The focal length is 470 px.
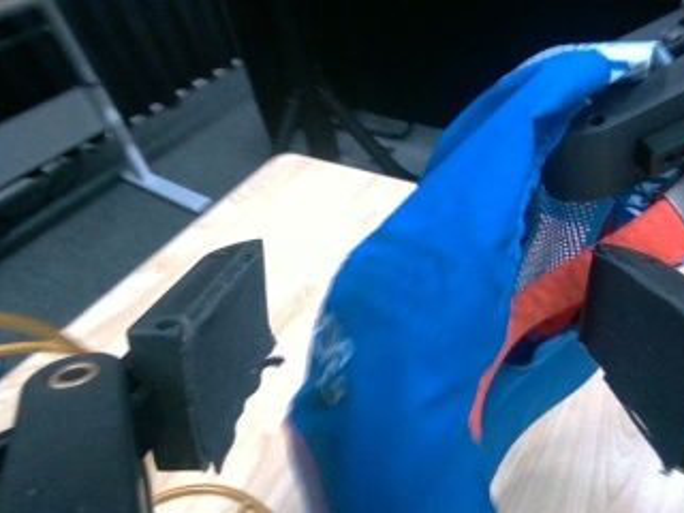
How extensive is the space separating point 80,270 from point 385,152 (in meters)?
1.053

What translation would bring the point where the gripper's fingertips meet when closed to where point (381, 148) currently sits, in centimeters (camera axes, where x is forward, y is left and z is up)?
(145.0, -11.6, 37.2)

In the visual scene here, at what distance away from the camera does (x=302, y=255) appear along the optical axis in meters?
0.484

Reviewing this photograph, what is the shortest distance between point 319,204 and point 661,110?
475 millimetres

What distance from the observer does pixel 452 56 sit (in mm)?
1325

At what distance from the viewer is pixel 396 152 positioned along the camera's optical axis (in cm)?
170.0

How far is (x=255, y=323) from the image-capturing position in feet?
0.366

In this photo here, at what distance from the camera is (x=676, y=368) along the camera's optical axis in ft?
0.240

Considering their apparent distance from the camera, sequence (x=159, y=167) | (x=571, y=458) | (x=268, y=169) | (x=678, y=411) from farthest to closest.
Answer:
(x=159, y=167)
(x=268, y=169)
(x=571, y=458)
(x=678, y=411)

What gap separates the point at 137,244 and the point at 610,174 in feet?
5.478

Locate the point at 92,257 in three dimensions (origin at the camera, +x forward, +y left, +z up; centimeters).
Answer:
(158.0, 80.5, -0.3)

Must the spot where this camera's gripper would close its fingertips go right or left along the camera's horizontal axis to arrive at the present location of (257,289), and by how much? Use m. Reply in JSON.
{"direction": "left", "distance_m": 0.039}

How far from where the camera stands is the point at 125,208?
1.768 meters

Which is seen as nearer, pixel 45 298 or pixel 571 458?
pixel 571 458

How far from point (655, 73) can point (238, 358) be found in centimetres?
9.8

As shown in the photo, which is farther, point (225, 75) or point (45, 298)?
point (225, 75)

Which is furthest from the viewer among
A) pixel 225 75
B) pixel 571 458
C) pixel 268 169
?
pixel 225 75

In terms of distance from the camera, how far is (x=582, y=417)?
0.308 metres

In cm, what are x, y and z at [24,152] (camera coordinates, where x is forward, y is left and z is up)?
(154.1, 99.2, 32.6)

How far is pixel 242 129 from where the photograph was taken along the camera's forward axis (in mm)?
2053

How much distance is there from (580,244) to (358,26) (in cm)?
155.2

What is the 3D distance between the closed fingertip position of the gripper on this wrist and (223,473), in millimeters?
284

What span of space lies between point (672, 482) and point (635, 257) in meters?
0.269

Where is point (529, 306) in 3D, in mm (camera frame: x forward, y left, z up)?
(88, -37, -10)

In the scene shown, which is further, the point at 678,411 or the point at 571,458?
the point at 571,458

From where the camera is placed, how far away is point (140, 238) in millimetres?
1613

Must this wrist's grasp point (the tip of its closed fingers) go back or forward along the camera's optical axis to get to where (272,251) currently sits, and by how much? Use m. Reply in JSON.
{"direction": "forward", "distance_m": 0.384}
